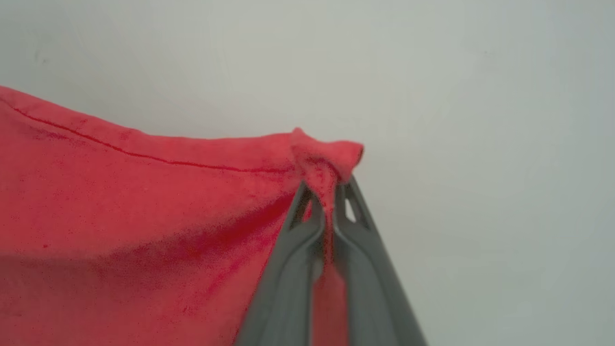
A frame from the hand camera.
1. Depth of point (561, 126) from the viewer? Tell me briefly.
Depth: 26.2 cm.
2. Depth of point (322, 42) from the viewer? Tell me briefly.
Depth: 28.2 cm.
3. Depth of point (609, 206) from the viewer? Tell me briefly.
Depth: 27.4 cm.
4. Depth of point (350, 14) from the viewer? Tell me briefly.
Depth: 29.2 cm.
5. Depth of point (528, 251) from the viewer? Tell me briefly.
Depth: 31.6 cm.
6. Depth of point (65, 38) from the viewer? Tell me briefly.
Depth: 35.9 cm.
